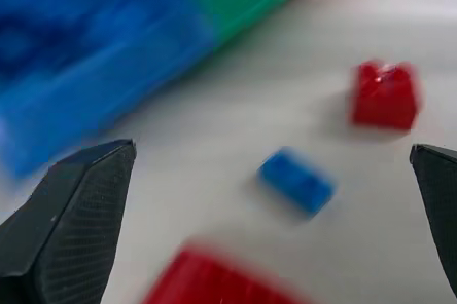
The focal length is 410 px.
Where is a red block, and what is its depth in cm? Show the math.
Location: (386, 103)
Endpoints: (354, 91), (418, 98)
Size in pixels = √((418 − 354)² + (98 − 91)²) = 64 px
True size ≈ 3.3 cm
Distance from the camera = focal length × true size ÷ size in pixels = 410 × 3.3 ÷ 64 = 21.1 cm
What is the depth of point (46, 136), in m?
0.172
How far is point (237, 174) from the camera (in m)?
0.197
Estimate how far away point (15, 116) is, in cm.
16.4
